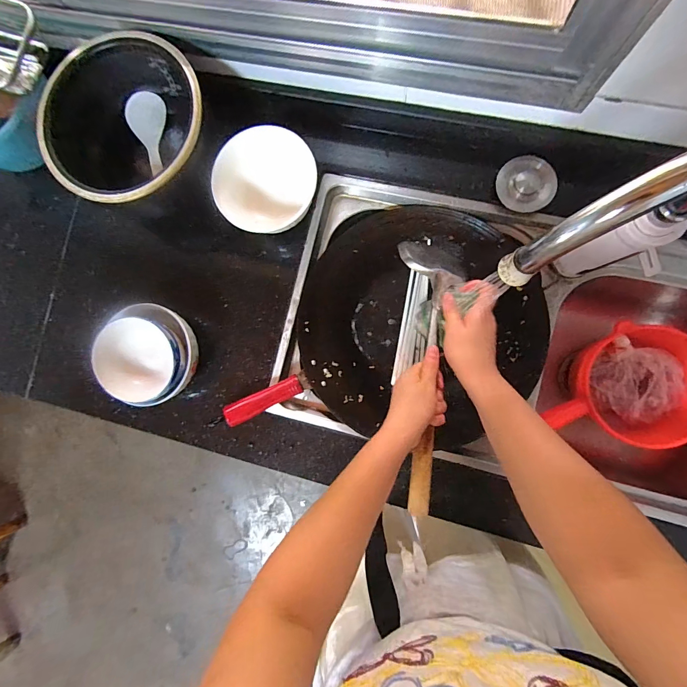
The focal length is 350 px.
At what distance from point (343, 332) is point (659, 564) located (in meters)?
0.459

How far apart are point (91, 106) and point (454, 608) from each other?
0.833 meters

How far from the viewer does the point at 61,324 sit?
616mm

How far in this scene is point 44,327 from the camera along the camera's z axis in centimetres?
61.8

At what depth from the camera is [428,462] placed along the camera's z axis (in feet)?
1.443

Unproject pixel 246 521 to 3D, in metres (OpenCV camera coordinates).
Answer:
(-0.370, 0.678, 1.350)

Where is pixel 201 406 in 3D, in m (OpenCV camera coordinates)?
(-0.232, 0.103, 0.577)

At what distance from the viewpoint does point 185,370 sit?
52.2cm

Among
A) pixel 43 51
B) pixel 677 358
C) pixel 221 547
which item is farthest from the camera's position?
pixel 221 547

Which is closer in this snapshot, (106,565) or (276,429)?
(276,429)

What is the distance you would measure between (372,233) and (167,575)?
1.518 metres

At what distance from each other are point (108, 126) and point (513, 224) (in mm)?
646

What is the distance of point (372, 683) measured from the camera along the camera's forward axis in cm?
23.5

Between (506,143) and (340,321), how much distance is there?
0.363 m

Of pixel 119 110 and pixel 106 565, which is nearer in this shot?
pixel 119 110

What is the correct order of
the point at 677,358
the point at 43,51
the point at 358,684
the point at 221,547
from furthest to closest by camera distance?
1. the point at 221,547
2. the point at 677,358
3. the point at 43,51
4. the point at 358,684

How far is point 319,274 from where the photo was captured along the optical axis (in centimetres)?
59.0

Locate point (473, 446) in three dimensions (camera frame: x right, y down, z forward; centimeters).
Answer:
(19.2, 15.3, 52.4)

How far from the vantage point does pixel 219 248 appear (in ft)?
1.910

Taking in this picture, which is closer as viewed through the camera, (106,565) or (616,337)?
(616,337)

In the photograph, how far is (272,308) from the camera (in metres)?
0.568

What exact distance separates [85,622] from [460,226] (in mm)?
2033

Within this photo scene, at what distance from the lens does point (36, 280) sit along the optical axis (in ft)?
2.018
